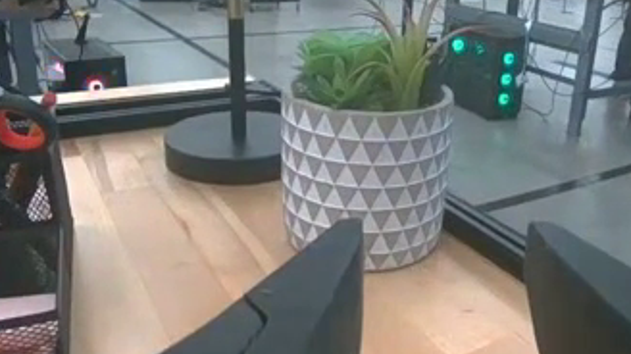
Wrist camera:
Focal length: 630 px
the depth at the point at <370, 229> (cm)? Answer in JSON.

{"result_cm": 44.8}

For this image, determine the depth of the point at <408, 174>. (Unit: cm) Answer in JSON.

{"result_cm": 43.6}

Estimate depth: the point at <622, 291>. (Unit: cm) Answer in JSON.

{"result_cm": 7.2}

please estimate depth for the point at <91, 114>
(Unit: cm) Answer in JSON.

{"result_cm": 75.8}

Work out how far the point at <289, 208> is from the camera's viewpoint. (Unit: cm) Answer in JSON.

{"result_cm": 49.1}

